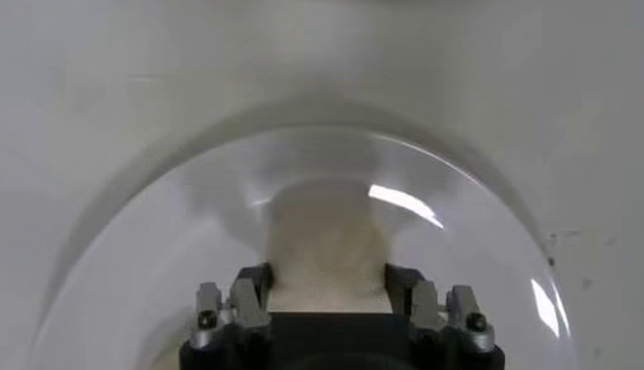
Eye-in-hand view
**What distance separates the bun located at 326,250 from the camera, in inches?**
around 9.9 in

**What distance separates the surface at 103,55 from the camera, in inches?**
around 9.6 in

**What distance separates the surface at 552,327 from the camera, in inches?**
around 10.4 in

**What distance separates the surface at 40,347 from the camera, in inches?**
around 8.4 in

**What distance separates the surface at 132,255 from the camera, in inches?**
around 8.9 in

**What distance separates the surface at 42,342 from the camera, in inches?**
around 8.4 in

